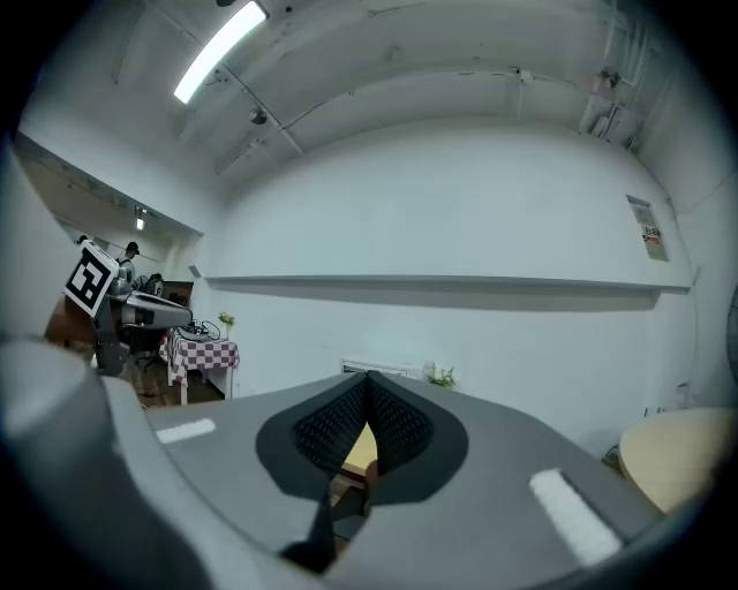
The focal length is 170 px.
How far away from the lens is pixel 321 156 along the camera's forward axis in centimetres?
158.0

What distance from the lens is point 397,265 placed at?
0.986m

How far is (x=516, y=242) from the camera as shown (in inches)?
30.11

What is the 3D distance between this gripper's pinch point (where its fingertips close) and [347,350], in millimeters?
1112

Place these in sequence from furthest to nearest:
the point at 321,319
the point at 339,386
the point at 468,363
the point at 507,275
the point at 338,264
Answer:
the point at 321,319, the point at 338,264, the point at 468,363, the point at 507,275, the point at 339,386

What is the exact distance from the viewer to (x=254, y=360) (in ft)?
4.836

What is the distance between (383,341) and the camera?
3.524ft

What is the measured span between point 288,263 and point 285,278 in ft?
0.550

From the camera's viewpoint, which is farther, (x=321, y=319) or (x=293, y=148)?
(x=293, y=148)

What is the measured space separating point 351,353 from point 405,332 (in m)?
0.394

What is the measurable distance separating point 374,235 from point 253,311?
145.9 centimetres

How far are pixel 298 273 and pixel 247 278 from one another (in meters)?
0.815

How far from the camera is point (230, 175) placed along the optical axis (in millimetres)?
2105

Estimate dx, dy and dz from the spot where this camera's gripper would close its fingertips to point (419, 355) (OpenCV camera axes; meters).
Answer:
(0.307, 0.339, 0.869)

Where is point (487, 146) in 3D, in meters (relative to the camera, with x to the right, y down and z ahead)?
(0.888, -1.069, 0.934)

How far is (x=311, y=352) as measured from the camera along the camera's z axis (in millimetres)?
1249

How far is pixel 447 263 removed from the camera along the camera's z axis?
88.3 centimetres

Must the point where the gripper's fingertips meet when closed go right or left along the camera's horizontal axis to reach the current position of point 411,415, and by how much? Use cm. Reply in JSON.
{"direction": "right", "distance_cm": 2.7}

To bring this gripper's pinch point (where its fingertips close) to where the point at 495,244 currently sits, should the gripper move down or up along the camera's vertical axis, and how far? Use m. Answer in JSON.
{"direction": "up", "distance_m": 0.294}

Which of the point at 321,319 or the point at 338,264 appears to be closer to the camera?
the point at 338,264

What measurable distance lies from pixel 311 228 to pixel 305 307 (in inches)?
25.02

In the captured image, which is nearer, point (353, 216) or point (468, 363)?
point (468, 363)

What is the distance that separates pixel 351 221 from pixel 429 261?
0.623 m

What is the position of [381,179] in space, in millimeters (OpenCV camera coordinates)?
(96, -835, 1191)

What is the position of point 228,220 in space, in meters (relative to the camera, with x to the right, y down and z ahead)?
(-2.100, -1.038, 2.117)

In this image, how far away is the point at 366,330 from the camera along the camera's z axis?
113.4 centimetres

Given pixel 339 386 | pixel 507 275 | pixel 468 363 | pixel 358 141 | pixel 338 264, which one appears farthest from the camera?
pixel 358 141
